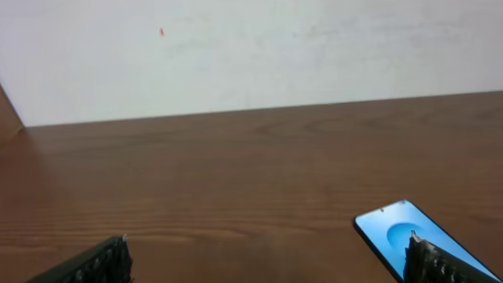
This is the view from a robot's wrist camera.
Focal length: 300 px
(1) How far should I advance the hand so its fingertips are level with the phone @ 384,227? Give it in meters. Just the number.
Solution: 0.167
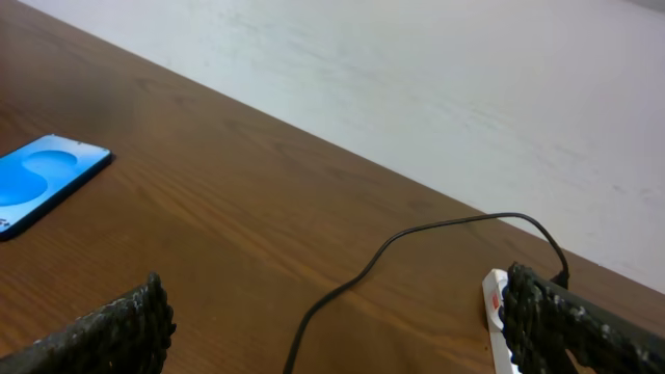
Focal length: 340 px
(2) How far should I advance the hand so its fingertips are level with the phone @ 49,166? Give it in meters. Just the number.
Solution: 0.236
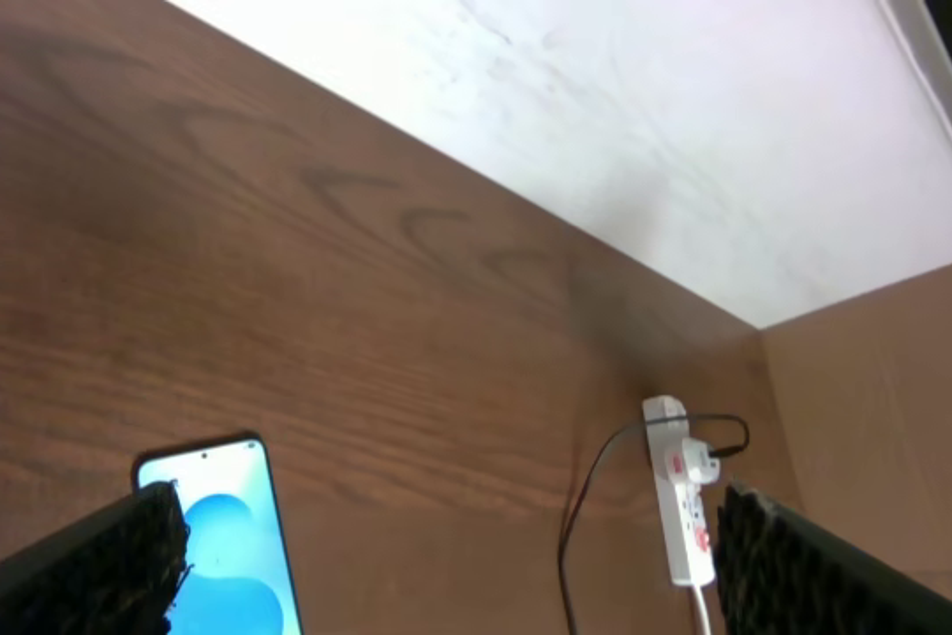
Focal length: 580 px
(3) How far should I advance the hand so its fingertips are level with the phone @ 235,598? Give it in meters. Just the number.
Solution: 0.143
